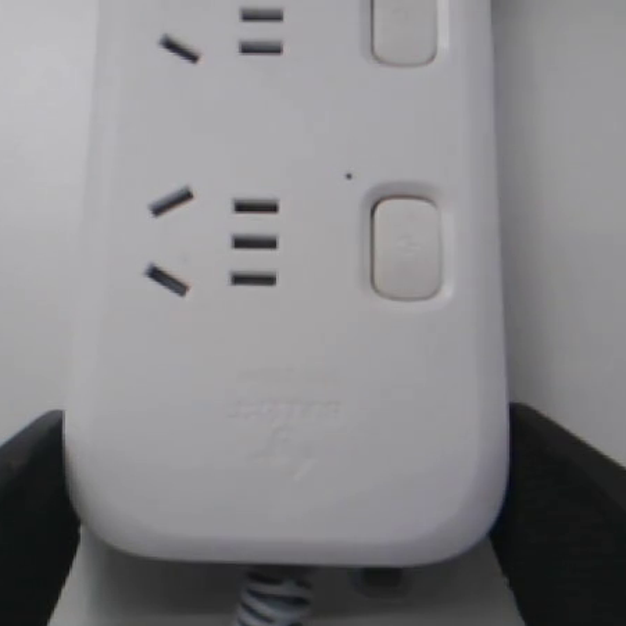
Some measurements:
Measuring each object's horizontal distance from the right edge of the image, which is farther, the power strip or the switch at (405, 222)?
a: the power strip
b: the switch
a
To move the power strip onto the spot of the switch by the shortest path, which way does it go in the image, right or left?
a: right
b: left
a
